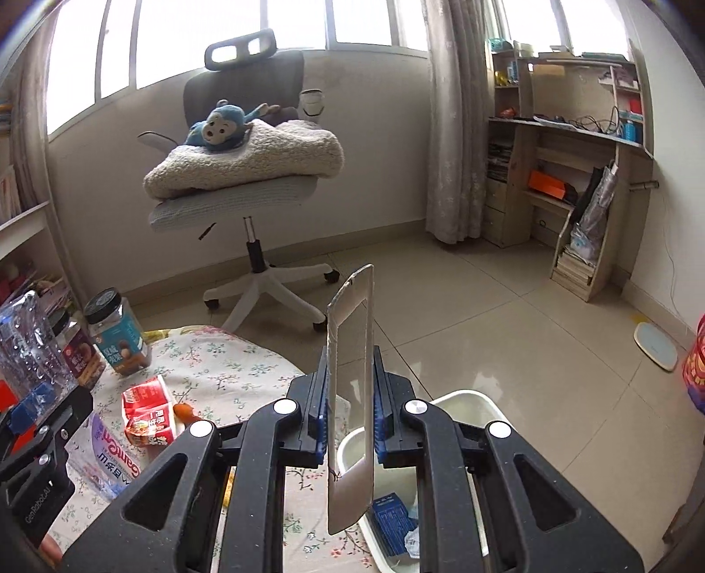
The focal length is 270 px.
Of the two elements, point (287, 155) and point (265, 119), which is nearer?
point (287, 155)

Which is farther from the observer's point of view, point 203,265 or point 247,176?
point 203,265

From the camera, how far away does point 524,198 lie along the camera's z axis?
1.25m

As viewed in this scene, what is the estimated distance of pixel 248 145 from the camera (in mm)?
562

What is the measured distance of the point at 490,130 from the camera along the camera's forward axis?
1.20 m

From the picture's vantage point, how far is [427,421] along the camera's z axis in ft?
0.23

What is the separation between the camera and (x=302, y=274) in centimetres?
105.9

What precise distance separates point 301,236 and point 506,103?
1512mm

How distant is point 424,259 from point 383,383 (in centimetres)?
125.5

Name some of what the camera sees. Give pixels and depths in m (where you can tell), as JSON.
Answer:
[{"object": "white trash bin", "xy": [476, 406], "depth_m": 0.337}, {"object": "red snack wrapper", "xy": [147, 411], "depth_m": 0.295}, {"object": "office chair", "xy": [255, 184], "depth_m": 0.591}, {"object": "purple bag", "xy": [109, 459]}, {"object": "floral tablecloth", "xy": [229, 358], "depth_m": 0.473}, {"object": "blue box", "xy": [392, 521]}]

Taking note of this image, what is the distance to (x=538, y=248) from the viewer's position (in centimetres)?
133.5

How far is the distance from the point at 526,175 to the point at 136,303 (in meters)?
2.24

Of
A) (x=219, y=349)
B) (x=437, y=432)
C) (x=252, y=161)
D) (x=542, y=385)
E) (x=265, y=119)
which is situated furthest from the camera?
(x=265, y=119)

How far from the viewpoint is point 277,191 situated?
0.60m

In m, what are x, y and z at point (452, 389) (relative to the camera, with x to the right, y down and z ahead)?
(0.268, 0.272, 0.657)

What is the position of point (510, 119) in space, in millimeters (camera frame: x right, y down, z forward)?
(778, -821, 989)

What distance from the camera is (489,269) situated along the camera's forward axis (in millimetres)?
1174

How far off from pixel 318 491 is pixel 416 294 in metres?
0.87
